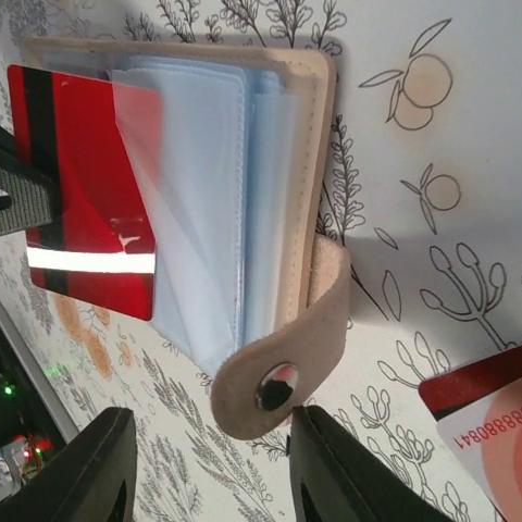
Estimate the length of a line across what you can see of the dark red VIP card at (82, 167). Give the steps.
Actual span ≈ 8.1 cm
Endpoints: (72, 75), (97, 304)
Span in pixels = √((97 − 72)² + (304 − 75)²) = 230 px
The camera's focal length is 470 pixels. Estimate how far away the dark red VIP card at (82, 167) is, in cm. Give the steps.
Distance from the camera = focal length × actual span / span in pixels = 470 × 8.1 / 230 = 16.6 cm
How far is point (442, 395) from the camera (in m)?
0.100
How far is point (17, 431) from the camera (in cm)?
43.2
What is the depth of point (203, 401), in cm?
18.7
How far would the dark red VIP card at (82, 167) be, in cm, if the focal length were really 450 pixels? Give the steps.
Distance from the camera = focal length × actual span / span in pixels = 450 × 8.1 / 230 = 15.8 cm
